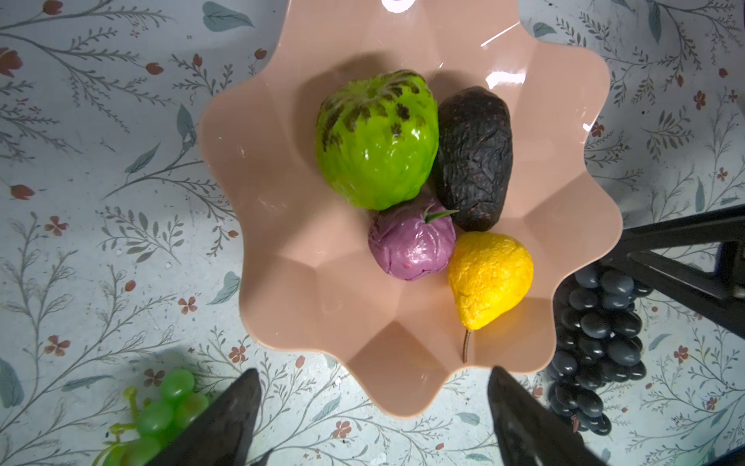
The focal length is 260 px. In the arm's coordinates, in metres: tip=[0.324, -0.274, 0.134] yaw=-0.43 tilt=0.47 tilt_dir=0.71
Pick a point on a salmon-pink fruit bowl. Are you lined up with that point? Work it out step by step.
Salmon-pink fruit bowl: at (322, 299)
Going straight down, the gripper lands at: (346, 306)
Gap right in the picture: about -0.016 m
Gap up in the picture: about 0.006 m
Picture right, in the arm's axes = (cos(yaw), sin(yaw)) = (cos(-0.43), sin(-0.43)) = (0.909, -0.417)
Picture up, in the arm's axes = (-sin(yaw), cos(yaw)) = (0.417, 0.909)
Move = gap right * picture right + gap up * picture up = -0.016 * (0.909, -0.417) + 0.006 * (0.417, 0.909) = (-0.012, 0.012) m
Target = tip + move = (0.324, -0.274) + (-0.012, 0.012) = (0.312, -0.262) m
Distance to move = sqrt((-0.012)^2 + 0.012^2) = 0.017 m
Lined up (within 0.02 m)? 0.017 < 0.02, so yes
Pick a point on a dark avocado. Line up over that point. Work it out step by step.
Dark avocado: at (472, 170)
Going straight down, the gripper lands at: (346, 306)
Gap right in the picture: about 0.076 m
Gap up in the picture: about 0.084 m
Picture right, in the arm's axes = (cos(yaw), sin(yaw)) = (cos(-0.43), sin(-0.43)) = (0.909, -0.417)
Picture up, in the arm's axes = (-sin(yaw), cos(yaw)) = (0.417, 0.909)
Move = gap right * picture right + gap up * picture up = 0.076 * (0.909, -0.417) + 0.084 * (0.417, 0.909) = (0.104, 0.045) m
Target = tip + move = (0.324, -0.274) + (0.104, 0.045) = (0.428, -0.229) m
Distance to move = sqrt(0.104^2 + 0.045^2) = 0.113 m
Already lined up (within 0.02 m)? 0.113 >= 0.02, so no
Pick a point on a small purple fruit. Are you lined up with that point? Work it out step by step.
Small purple fruit: at (412, 232)
Going straight down, the gripper lands at: (346, 306)
Gap right in the picture: about 0.037 m
Gap up in the picture: about 0.048 m
Picture right, in the arm's axes = (cos(yaw), sin(yaw)) = (cos(-0.43), sin(-0.43)) = (0.909, -0.417)
Picture up, in the arm's axes = (-sin(yaw), cos(yaw)) = (0.417, 0.909)
Move = gap right * picture right + gap up * picture up = 0.037 * (0.909, -0.417) + 0.048 * (0.417, 0.909) = (0.054, 0.028) m
Target = tip + move = (0.324, -0.274) + (0.054, 0.028) = (0.378, -0.246) m
Distance to move = sqrt(0.054^2 + 0.028^2) = 0.061 m
Lined up (within 0.02 m)? 0.061 >= 0.02, so no
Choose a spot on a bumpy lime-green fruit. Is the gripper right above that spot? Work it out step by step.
Bumpy lime-green fruit: at (376, 125)
Going straight down, the gripper lands at: (346, 306)
Gap right in the picture: about 0.010 m
Gap up in the picture: about 0.098 m
Picture right, in the arm's axes = (cos(yaw), sin(yaw)) = (cos(-0.43), sin(-0.43)) = (0.909, -0.417)
Picture up, in the arm's axes = (-sin(yaw), cos(yaw)) = (0.417, 0.909)
Move = gap right * picture right + gap up * picture up = 0.010 * (0.909, -0.417) + 0.098 * (0.417, 0.909) = (0.050, 0.085) m
Target = tip + move = (0.324, -0.274) + (0.050, 0.085) = (0.374, -0.189) m
Distance to move = sqrt(0.050^2 + 0.085^2) = 0.099 m
Lined up (within 0.02 m)? 0.099 >= 0.02, so no
